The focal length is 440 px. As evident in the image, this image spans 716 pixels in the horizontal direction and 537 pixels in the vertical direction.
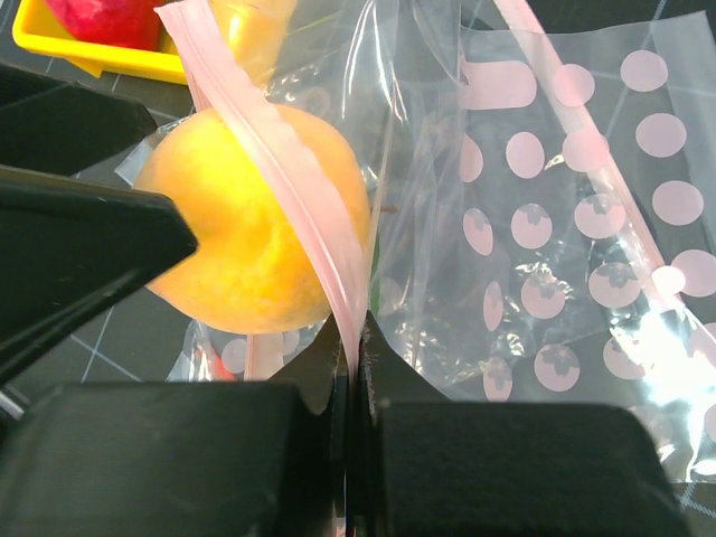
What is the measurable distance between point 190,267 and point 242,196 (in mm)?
24

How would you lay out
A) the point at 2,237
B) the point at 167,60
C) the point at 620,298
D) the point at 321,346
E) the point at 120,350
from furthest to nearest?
the point at 120,350 → the point at 167,60 → the point at 620,298 → the point at 321,346 → the point at 2,237

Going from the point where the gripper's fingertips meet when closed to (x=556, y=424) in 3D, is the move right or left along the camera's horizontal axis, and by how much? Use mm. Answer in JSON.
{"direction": "right", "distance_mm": 18}

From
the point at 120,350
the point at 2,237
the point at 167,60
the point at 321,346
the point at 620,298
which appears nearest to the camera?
the point at 2,237

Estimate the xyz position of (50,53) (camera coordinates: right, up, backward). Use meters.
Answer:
(-0.258, 0.179, -0.362)

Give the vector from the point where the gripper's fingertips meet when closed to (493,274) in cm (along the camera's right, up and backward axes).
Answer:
(8.7, 1.4, -12.6)

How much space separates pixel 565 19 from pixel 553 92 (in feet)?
0.165

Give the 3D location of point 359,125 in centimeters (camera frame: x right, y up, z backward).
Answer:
(0.0, 10.4, -32.1)

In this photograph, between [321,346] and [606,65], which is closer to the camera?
[321,346]

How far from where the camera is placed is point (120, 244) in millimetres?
83

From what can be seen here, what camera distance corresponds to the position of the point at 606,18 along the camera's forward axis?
272 millimetres

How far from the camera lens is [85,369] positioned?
380mm

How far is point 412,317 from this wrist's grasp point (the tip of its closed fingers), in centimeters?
14.6

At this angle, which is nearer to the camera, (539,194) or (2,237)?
(2,237)

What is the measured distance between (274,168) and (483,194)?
20.3 cm

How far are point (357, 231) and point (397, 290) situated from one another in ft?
0.555

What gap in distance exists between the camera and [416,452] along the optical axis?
3.2cm

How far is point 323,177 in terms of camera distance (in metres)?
0.120

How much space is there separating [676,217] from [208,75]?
25.5 centimetres

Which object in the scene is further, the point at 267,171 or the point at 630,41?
the point at 630,41

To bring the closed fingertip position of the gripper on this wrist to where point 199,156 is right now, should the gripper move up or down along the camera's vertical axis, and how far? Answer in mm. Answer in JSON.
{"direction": "up", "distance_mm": 48}

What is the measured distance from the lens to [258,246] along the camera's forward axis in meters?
0.115

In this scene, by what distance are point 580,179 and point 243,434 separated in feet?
0.922

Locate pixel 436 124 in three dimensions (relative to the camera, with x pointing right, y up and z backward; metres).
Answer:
(0.053, 0.098, -0.298)

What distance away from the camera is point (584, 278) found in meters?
0.258

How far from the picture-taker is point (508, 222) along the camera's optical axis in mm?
277

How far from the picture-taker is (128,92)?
1.330 feet
